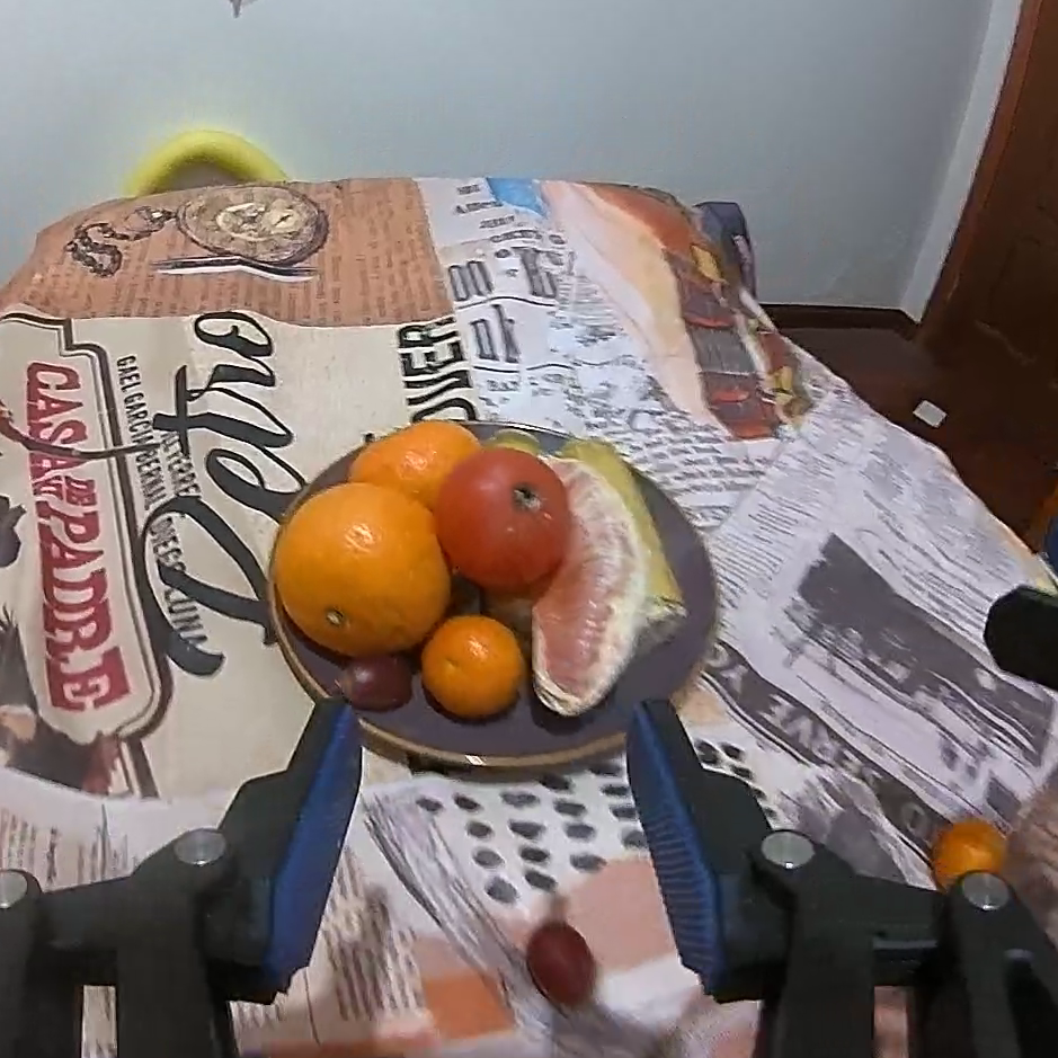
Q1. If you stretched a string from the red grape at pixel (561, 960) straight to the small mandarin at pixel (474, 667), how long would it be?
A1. 10.6 centimeters

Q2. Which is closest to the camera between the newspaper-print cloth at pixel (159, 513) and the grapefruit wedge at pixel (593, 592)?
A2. The grapefruit wedge

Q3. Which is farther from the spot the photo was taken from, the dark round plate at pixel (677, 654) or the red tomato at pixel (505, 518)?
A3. The dark round plate

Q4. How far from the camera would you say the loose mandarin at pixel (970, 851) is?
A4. 21.4 centimeters

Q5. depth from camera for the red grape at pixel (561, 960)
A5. 18.4 centimeters

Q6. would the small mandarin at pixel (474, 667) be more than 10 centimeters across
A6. Nope

